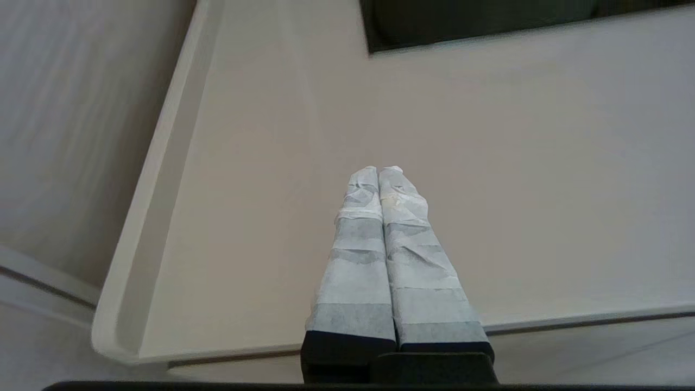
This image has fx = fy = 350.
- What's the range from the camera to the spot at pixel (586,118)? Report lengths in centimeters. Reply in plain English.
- The camera sees the spot at pixel (586,118) at a depth of 28.9cm.
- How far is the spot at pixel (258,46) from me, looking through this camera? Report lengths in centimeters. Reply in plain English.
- The z-distance from the camera to the spot at pixel (258,46) is 40.7cm.
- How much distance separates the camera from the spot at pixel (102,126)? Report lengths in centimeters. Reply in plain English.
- The camera is separated from the spot at pixel (102,126) by 33.6cm.
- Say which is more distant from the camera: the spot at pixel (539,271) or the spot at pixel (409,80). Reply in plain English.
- Of the spot at pixel (539,271) and the spot at pixel (409,80), the one sitting further away is the spot at pixel (409,80).
